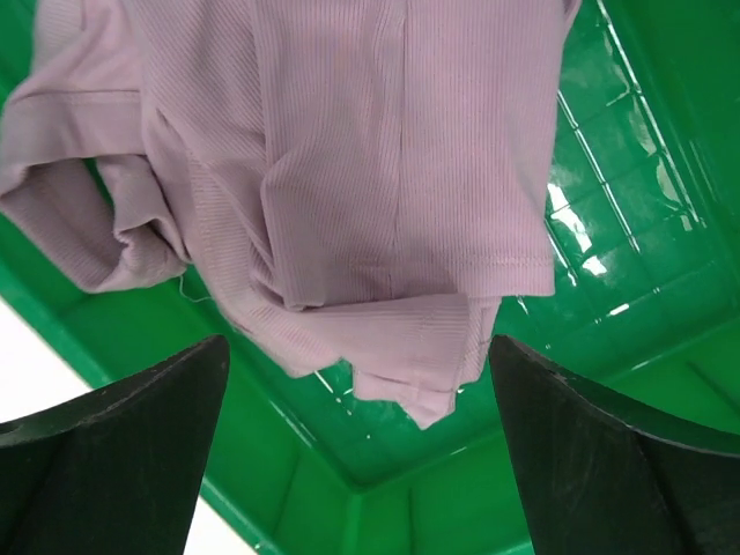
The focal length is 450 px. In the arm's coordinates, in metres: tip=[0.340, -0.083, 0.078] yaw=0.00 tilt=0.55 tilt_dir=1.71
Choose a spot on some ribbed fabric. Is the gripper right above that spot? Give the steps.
Ribbed fabric: at (348, 152)
Where the gripper would land: (364, 318)
Error right in the image ≈ -0.008 m
Error up in the image ≈ 0.059 m
Image right, in the arm's axes = (cos(yaw), sin(yaw)) = (cos(0.00), sin(0.00)) = (1.000, 0.000)
Image up, in the arm's axes = (-sin(yaw), cos(yaw)) = (0.000, 1.000)
Move = error right × image right + error up × image up = -0.008 × (1.000, 0.000) + 0.059 × (0.000, 1.000) = (-0.008, 0.059) m
Target = tip + move = (0.340, -0.083) + (-0.008, 0.059) = (0.332, -0.024) m
Length of the move = √((-0.008)² + 0.059²) = 0.060 m
Lined up (within 0.02 m)? 0.060 ≥ 0.02, so no
